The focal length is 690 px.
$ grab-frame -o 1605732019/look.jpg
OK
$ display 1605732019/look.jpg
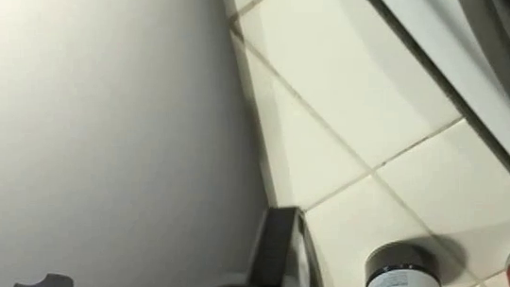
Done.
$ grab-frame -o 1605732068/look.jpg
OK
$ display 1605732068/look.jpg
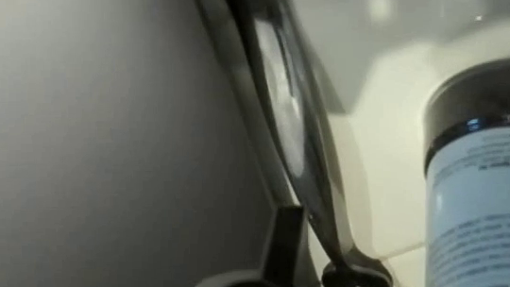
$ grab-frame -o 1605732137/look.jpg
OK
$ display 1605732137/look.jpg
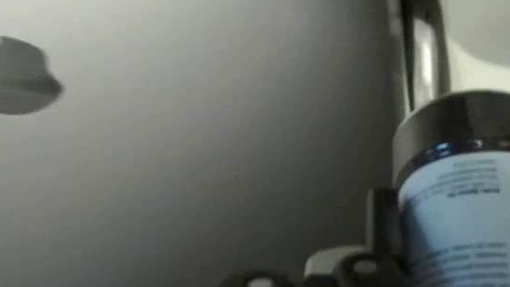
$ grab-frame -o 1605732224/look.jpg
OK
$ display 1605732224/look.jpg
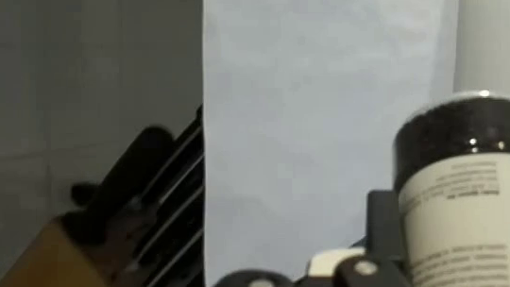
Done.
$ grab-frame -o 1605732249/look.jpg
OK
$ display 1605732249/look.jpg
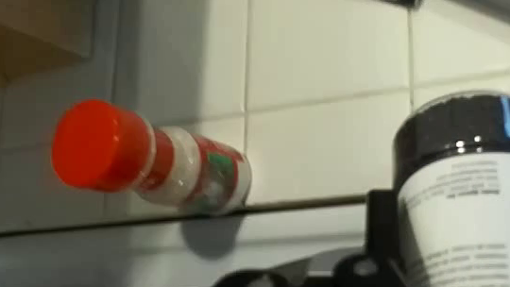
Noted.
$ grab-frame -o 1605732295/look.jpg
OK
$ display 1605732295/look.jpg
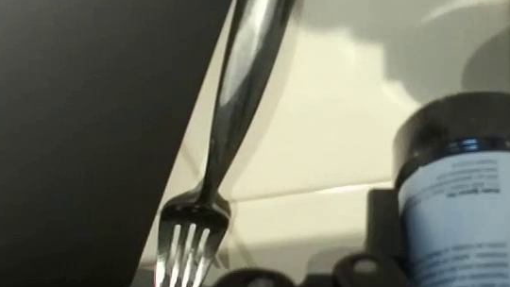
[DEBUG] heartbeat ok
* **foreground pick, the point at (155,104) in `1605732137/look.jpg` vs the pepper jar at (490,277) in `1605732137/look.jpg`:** pepper jar at (490,277) in `1605732137/look.jpg`
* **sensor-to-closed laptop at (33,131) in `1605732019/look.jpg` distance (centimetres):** 33.2
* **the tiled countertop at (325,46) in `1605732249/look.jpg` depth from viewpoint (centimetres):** 42.0
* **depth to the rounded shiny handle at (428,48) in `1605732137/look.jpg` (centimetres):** 23.6
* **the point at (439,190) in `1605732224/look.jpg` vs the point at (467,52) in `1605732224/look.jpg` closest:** point at (439,190) in `1605732224/look.jpg`
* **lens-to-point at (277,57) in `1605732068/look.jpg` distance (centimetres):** 18.0
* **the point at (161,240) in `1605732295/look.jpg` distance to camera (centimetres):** 27.6
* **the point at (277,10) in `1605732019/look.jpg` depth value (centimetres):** 32.4
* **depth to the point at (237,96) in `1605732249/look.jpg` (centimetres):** 44.9
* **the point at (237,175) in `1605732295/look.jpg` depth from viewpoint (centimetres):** 25.5
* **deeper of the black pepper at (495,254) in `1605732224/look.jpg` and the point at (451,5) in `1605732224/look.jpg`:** point at (451,5) in `1605732224/look.jpg`
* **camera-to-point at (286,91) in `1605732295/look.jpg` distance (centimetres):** 21.9
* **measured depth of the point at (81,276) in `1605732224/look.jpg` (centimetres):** 56.3
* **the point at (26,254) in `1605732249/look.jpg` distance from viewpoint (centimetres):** 53.5
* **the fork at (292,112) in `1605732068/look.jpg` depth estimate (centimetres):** 19.4
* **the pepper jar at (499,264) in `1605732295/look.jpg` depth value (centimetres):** 13.4
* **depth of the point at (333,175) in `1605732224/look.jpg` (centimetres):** 55.8
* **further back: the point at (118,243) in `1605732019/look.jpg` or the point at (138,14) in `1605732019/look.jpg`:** point at (118,243) in `1605732019/look.jpg`
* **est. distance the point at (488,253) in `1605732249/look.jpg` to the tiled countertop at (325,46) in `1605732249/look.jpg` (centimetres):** 29.6
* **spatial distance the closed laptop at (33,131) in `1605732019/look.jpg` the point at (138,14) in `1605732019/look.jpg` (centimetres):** 7.5
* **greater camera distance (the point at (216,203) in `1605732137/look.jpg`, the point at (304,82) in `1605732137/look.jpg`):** point at (216,203) in `1605732137/look.jpg`
